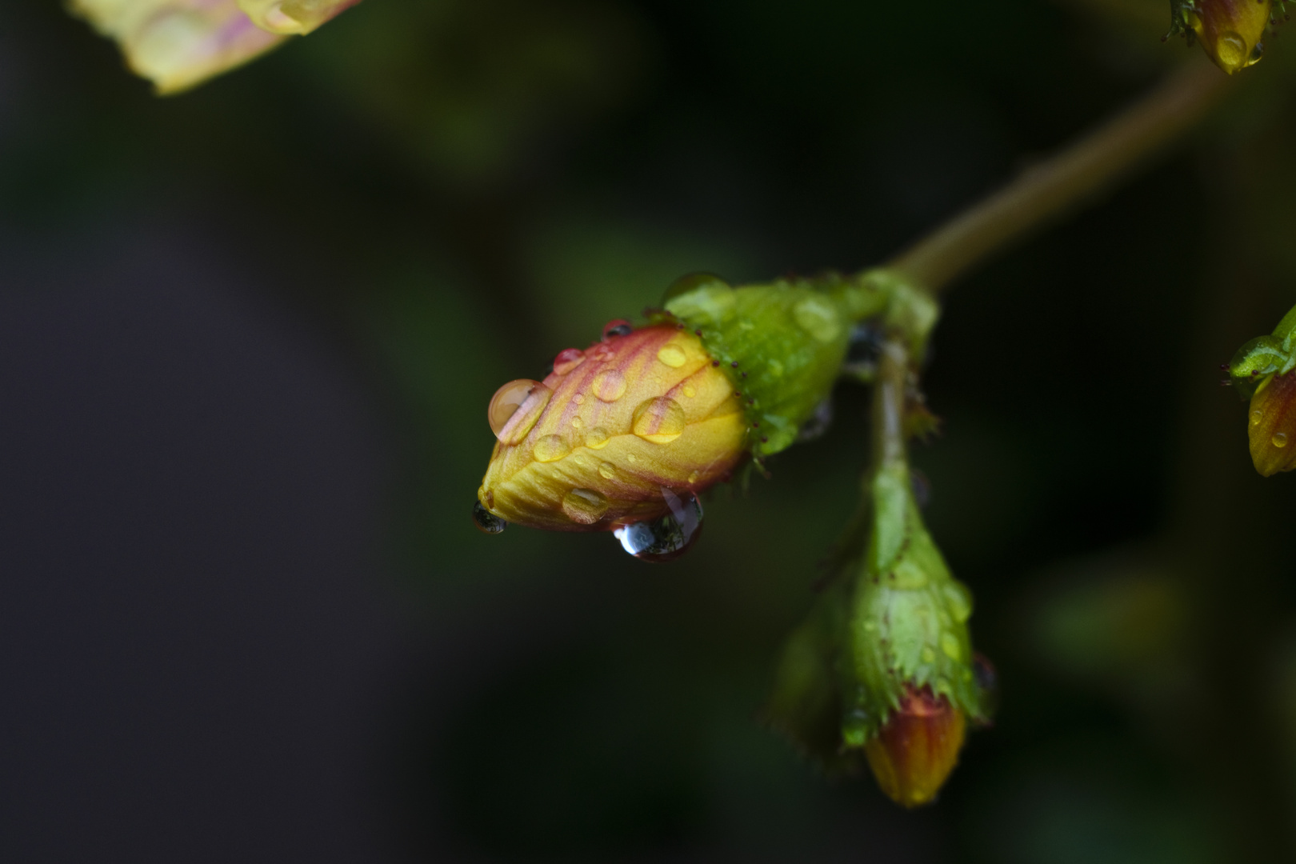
### What's the depth of the green bract @ (791, 338) in this frame? In cm, please. Return JSON.
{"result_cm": 7.5}

### What's the depth of the red tipped bud @ (917, 748) in this frame? In cm, please. Return JSON.
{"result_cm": 7.4}

### What's the depth of the green sepal @ (903, 618) in this frame? In cm, please. Return JSON.
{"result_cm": 7.6}

### What's the depth of the plant stem @ (1064, 177) in this frame? In cm, please. Return JSON.
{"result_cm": 8.8}

### What's the depth of the yellow and red flower bud @ (612, 432) in this frame? In cm, please. Return JSON.
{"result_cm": 6.8}

### What's the depth of the reflective water bead @ (664, 530) in this frame? In cm, please. Return JSON.
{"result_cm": 7.0}

### I'd like the distance from the camera to the spot at pixel (683, 338). In cm, please. Return JSON.
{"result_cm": 7.3}

### How big is the depth gap between the spot at pixel (1262, 106) and the spot at pixel (578, 370)? In cm, please. Return JSON.
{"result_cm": 2.6}

